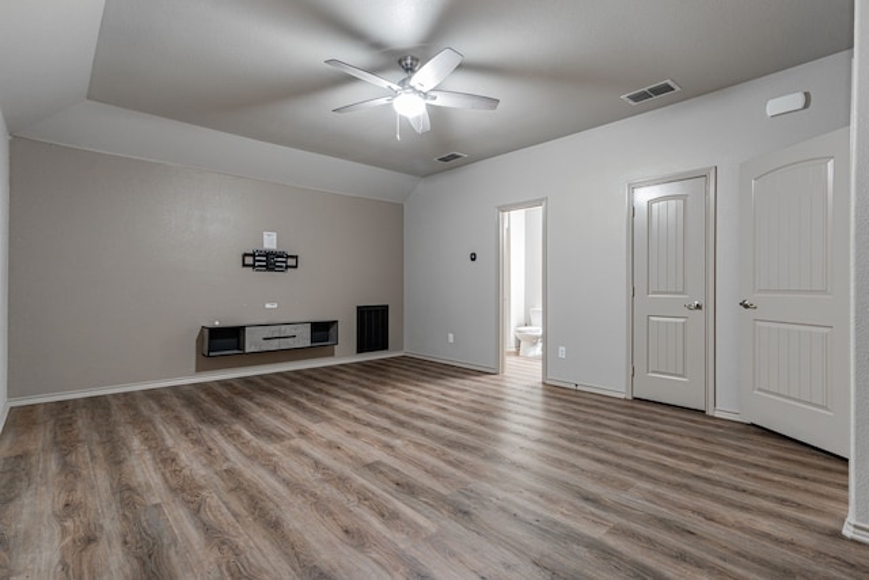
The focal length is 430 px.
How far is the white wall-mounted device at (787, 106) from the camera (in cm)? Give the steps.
Endpoints: (765, 110), (810, 98)
Physical span ≈ 35.4 cm
Span in pixels = √((810 - 765)² + (110 - 98)²) = 47 px
Distance from the camera = focal length · physical span / span in pixels = 430 · 35.4 / 47 = 323.9 cm
